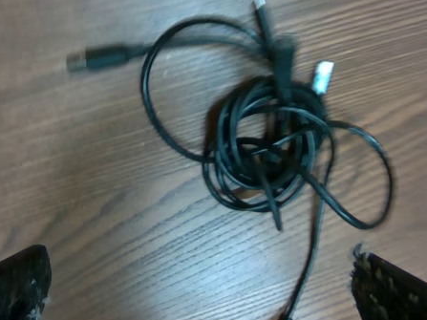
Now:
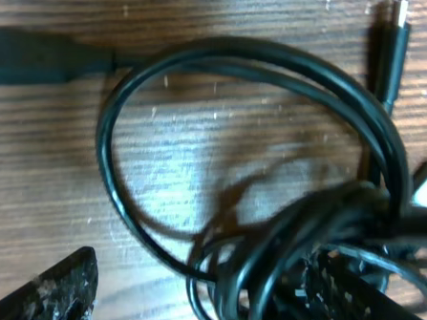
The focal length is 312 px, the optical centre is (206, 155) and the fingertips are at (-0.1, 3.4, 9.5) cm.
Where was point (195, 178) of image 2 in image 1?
[193, 105]
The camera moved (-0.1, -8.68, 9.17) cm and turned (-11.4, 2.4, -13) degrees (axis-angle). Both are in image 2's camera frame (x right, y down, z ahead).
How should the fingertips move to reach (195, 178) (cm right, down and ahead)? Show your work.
Same point in image 1: (193, 105)
Lens distortion: small
With the camera's turn undone = (193, 105) rotated by (11.4, -2.4, 13) degrees = (198, 35)
Shift in y = 35 - 178 = -143 px
Pixels from centre = 35 - 155 = -120 px
Depth = (focal length * move down - pixels from centre * move ahead) / shift = (312 * (-8.68) - (-120) * 9.17) / (-143) = (-2708.16 - (-1100.4)) / (-143) = -1607.76 / (-143) = 11.2 cm
Right of the camera = (x - centre x) * depth / focal length = (195 - 206) * 11.2 / 312 = -0.4 cm
Down from the camera = (y - centre y) * depth / focal length = (178 - 155) * 11.2 / 312 = 0.8 cm
Offset = (right, down, depth) - fingertips = (-0.4, 0.8, 11.2) - (-0.1, 3.4, 9.5) = (-0.3, -2.6, 1.7) cm
Is that point where the fingertips would close? no
